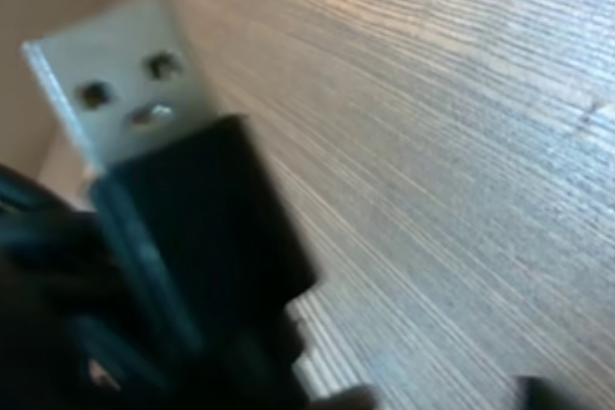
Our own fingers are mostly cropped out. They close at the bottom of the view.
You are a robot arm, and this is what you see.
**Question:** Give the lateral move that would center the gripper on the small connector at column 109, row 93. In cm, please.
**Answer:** left 3.2 cm

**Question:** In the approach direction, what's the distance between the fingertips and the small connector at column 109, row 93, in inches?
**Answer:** 0.5 in

